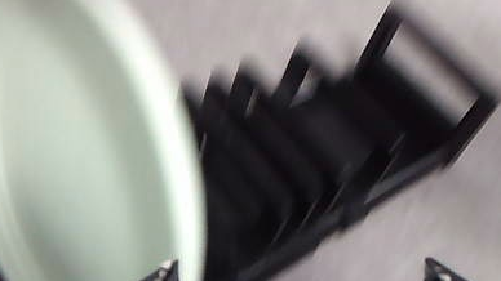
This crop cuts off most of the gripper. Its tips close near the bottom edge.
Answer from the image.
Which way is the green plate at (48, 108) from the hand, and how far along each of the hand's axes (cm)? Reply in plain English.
Should be 12 cm to the left, 0 cm up and 15 cm forward.
